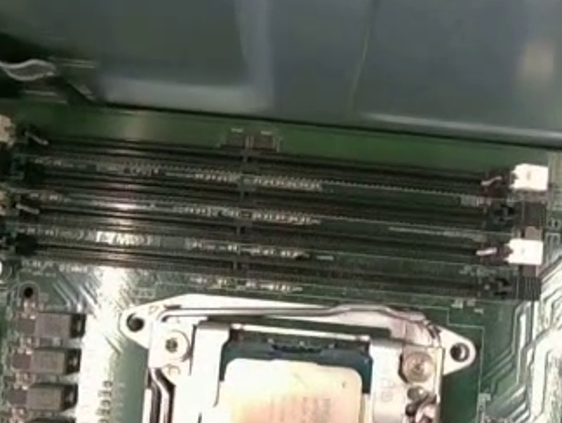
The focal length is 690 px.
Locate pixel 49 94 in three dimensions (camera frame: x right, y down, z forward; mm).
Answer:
(-67, -34, 208)

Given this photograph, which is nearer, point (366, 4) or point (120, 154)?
point (366, 4)

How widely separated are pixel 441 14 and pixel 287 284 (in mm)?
92

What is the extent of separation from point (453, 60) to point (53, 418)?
14.4 centimetres

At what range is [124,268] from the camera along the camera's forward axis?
0.202m

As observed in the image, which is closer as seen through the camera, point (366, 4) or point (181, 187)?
point (366, 4)

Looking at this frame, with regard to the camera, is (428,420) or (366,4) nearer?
(366,4)

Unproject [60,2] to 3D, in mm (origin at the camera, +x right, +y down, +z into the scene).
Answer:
(-48, -45, 157)

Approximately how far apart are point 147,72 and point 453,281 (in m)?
0.104

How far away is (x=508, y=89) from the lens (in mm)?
170

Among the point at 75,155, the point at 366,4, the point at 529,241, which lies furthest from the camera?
the point at 75,155

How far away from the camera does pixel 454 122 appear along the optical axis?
200 millimetres

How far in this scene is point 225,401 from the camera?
0.189 metres

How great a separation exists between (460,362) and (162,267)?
90 mm

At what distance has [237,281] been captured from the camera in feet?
0.657

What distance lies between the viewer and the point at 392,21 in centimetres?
14.1

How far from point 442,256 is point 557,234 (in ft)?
0.117

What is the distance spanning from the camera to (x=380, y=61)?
0.162 meters

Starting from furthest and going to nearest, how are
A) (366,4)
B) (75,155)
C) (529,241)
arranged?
(75,155) > (529,241) > (366,4)

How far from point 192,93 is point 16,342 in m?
0.088

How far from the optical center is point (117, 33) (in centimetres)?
17.1

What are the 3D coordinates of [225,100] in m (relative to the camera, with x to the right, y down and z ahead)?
(-0.016, -0.032, 0.205)

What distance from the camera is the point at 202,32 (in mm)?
163
